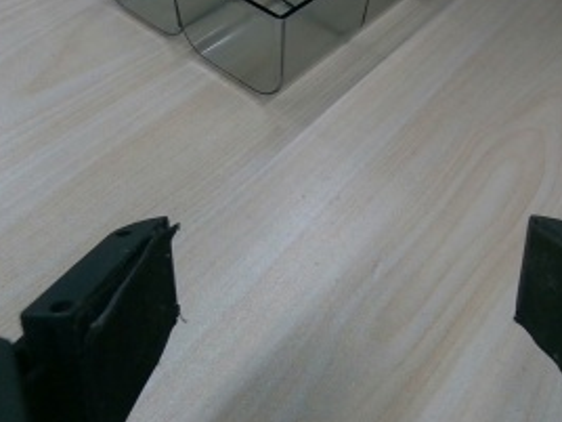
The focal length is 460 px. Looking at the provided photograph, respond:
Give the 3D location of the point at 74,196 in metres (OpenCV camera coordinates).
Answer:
(-0.077, -0.006, 0.175)

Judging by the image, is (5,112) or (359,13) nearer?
(5,112)

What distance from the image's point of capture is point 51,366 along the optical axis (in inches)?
2.61

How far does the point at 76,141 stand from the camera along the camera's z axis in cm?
18.9

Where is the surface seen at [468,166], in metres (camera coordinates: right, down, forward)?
(0.079, -0.019, 0.186)

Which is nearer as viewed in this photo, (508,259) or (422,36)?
(508,259)

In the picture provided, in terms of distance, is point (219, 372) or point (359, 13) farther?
point (359, 13)

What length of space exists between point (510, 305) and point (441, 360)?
3.4 centimetres

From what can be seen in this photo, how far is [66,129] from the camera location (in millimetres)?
192

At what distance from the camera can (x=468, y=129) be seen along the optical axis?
198 mm

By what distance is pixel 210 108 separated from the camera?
0.659ft

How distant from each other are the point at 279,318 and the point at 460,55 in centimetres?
16.4

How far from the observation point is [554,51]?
0.754ft

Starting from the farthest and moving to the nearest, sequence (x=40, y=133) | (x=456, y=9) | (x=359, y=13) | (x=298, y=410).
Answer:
(x=456, y=9)
(x=359, y=13)
(x=40, y=133)
(x=298, y=410)

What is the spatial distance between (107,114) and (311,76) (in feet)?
0.301

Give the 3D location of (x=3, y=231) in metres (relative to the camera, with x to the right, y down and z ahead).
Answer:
(-0.097, 0.007, 0.166)

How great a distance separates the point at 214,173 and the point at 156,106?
46 millimetres

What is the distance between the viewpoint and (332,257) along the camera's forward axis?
162mm

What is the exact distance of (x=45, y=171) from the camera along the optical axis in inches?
7.11

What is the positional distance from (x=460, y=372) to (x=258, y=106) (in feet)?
0.437

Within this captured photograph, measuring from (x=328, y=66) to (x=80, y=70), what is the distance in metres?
0.114

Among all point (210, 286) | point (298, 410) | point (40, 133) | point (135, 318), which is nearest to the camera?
point (135, 318)

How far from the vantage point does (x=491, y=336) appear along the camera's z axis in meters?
0.147
